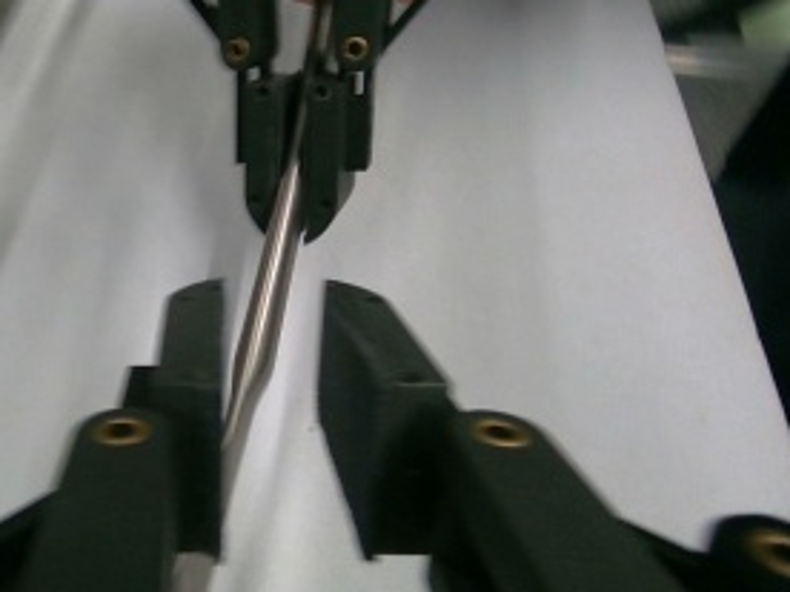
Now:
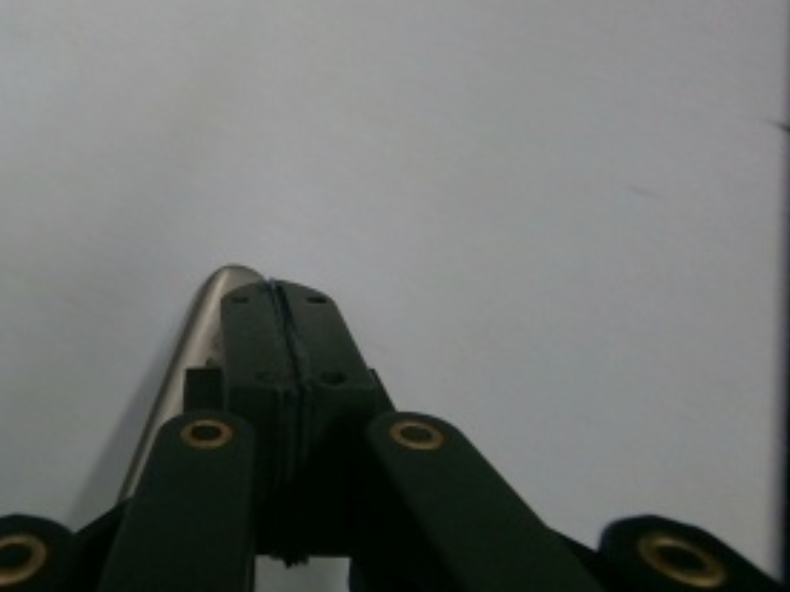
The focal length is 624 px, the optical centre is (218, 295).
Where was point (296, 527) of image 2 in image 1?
on the gripper
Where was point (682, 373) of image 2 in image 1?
out of view
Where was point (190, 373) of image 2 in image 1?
on the gripper
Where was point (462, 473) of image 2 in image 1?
on the gripper
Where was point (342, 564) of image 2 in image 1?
on the gripper
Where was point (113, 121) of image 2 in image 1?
out of view
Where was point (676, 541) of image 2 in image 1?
on the gripper
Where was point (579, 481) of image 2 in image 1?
out of view
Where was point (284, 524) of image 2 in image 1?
on the gripper
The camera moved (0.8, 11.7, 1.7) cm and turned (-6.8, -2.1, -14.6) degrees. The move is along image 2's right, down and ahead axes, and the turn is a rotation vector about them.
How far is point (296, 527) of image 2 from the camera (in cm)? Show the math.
In image 1: it moves with the camera, so can't triangulate
Estimated depth ≈ 7.7 cm
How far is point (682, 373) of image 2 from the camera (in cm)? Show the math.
In image 1: out of view, so can't triangulate
Estimated depth ≈ 11.9 cm
